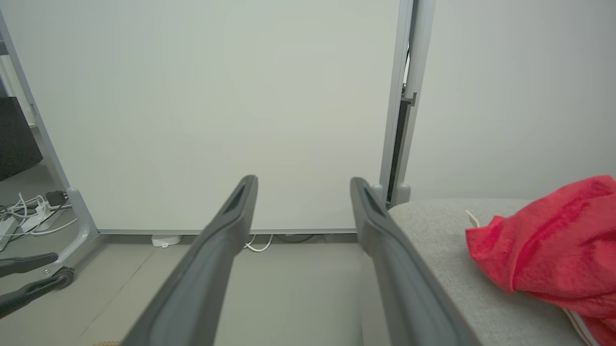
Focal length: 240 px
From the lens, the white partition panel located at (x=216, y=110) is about 0.620 m away.
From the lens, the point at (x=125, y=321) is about 0.580 m away.
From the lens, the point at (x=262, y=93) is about 0.600 m away.
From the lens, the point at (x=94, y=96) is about 0.605 m away.
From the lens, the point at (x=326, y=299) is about 0.641 m away.
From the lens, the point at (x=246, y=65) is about 0.571 m away.
